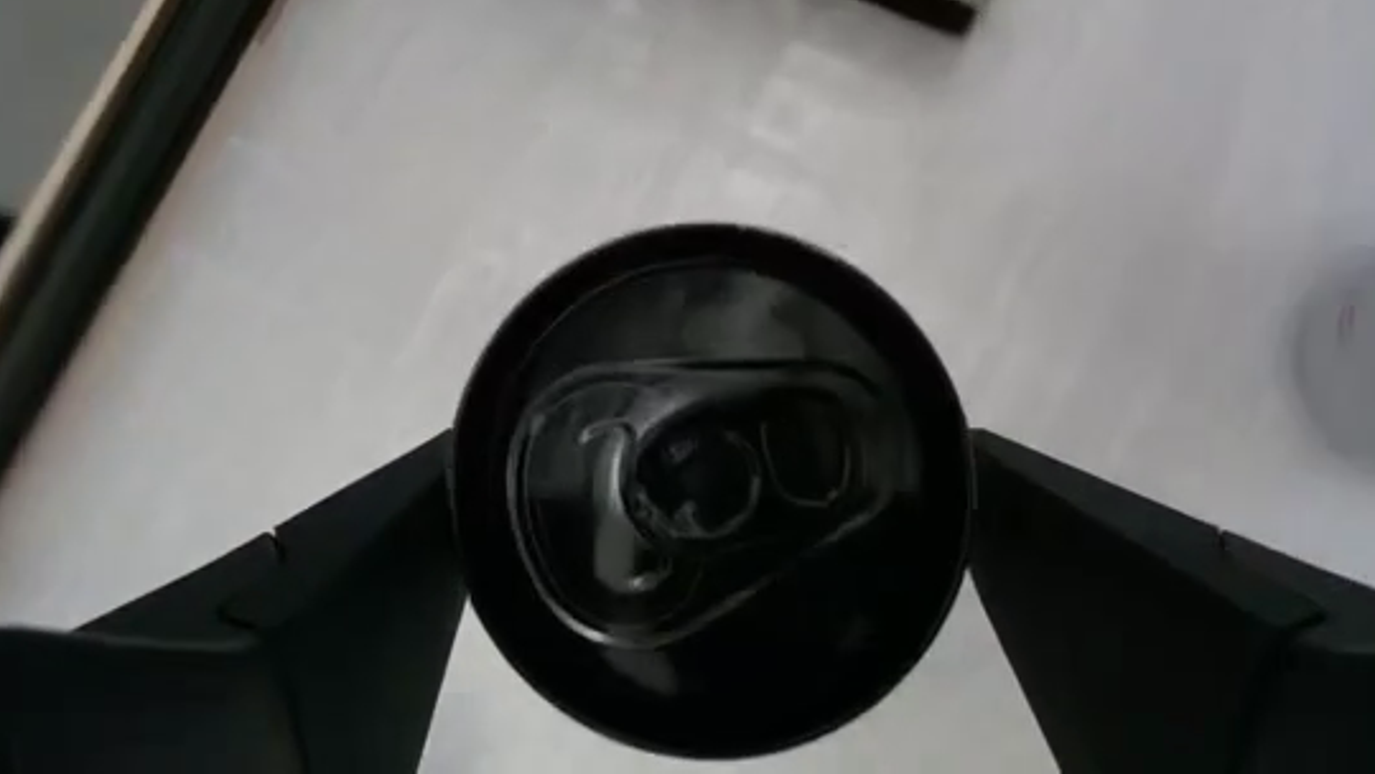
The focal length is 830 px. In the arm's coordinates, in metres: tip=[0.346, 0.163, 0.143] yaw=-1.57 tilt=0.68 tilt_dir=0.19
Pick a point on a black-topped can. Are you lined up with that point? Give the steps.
Black-topped can: at (709, 462)
Going straight down, the gripper lands at: (718, 469)
Offset right in the picture ~ -0.001 m
Offset up in the picture ~ 0.000 m
Picture right, in the arm's axes = (cos(yaw), sin(yaw)) = (cos(-1.57), sin(-1.57)) = (0.001, -1.000)
Picture up, in the arm's axes = (-sin(yaw), cos(yaw)) = (1.000, 0.001)
Move = offset right * picture right + offset up * picture up = -0.001 * (0.001, -1.000) + 0.000 * (1.000, 0.001) = (0.000, 0.001) m
New position = tip + move = (0.346, 0.163) + (0.000, 0.001) = (0.346, 0.164) m
Distance to move = sqrt(0.000**2 + 0.001**2) = 0.001 m
Lined up (within 0.02 m)? 0.001 < 0.02, so yes
